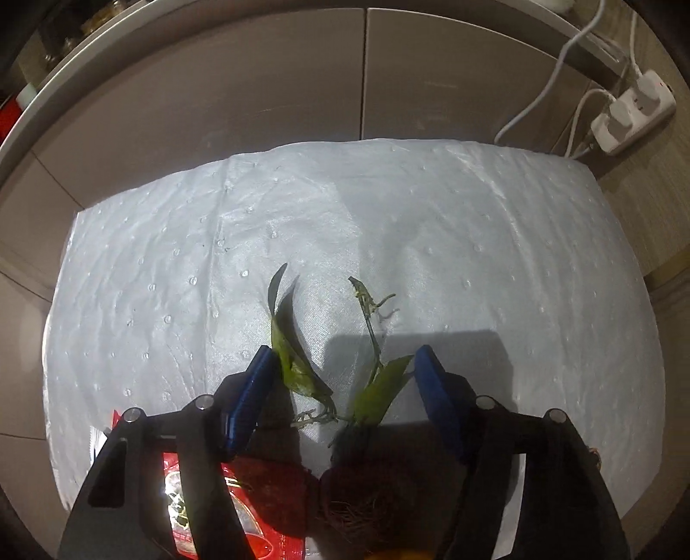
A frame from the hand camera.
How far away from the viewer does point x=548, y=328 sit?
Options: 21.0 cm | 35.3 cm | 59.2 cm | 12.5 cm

12.5 cm

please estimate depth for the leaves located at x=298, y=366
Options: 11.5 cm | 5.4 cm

11.5 cm

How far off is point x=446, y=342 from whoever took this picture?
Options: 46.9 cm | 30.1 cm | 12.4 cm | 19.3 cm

12.4 cm

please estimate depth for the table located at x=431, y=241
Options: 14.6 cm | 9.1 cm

14.6 cm

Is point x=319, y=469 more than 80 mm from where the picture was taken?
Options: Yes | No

Yes

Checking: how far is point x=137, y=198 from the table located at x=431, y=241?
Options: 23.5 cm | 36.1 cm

23.5 cm

